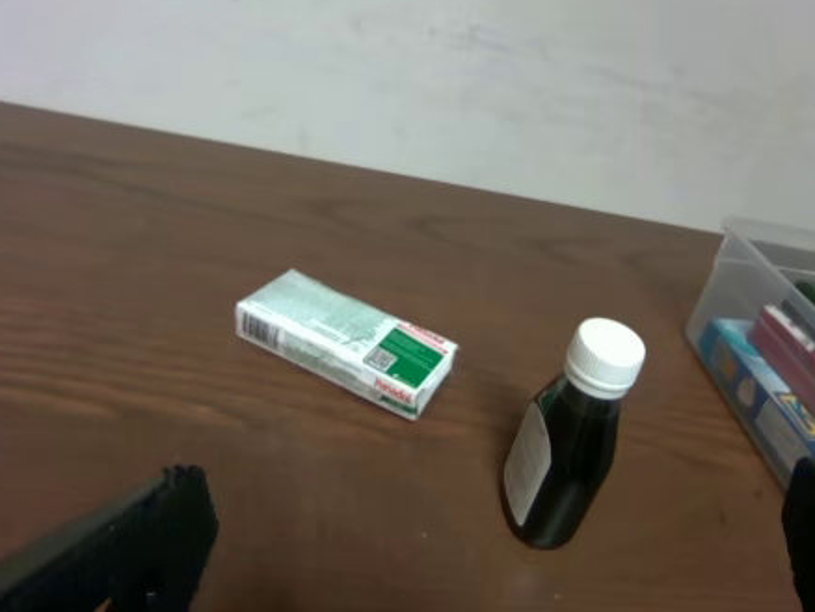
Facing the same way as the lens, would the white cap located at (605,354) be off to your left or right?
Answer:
Right.
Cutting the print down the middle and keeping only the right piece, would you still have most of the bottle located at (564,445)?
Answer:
Yes.
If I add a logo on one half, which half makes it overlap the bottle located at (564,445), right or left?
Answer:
Right.
